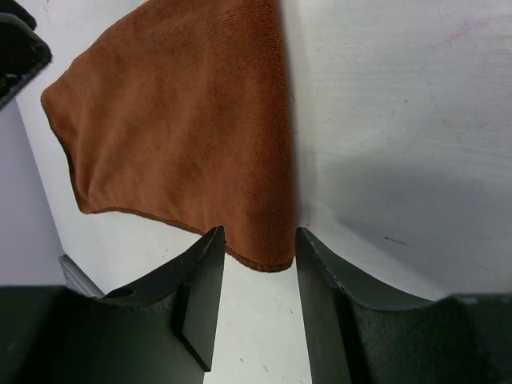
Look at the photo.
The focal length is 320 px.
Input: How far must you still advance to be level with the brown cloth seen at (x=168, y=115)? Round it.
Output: 4 inches.
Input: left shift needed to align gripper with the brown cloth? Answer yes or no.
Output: Yes.
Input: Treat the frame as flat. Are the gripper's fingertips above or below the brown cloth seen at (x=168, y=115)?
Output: Below.
